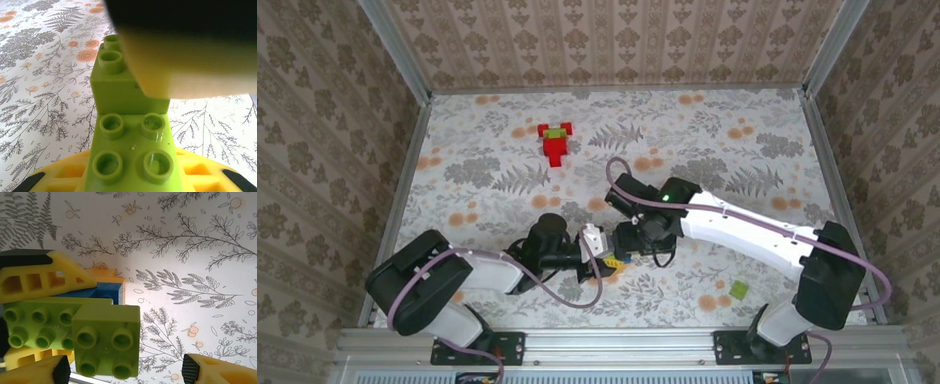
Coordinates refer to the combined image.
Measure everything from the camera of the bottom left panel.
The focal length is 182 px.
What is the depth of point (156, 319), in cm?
20.9
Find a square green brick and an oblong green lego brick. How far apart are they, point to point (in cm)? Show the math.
Square green brick: at (106, 340), depth ~ 8.3 cm
Oblong green lego brick: at (39, 324), depth ~ 10.5 cm
Offset across the image ~ 4.2 cm
Depth offset = 10.5 - 8.3 = 2.2 cm
Total distance = sqrt(offset across the image**2 + depth offset**2) = sqrt(4.2**2 + 2.2**2) = 4.7 cm
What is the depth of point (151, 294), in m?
0.200
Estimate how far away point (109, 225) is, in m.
0.186
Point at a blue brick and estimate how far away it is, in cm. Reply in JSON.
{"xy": [109, 292], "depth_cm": 12.4}
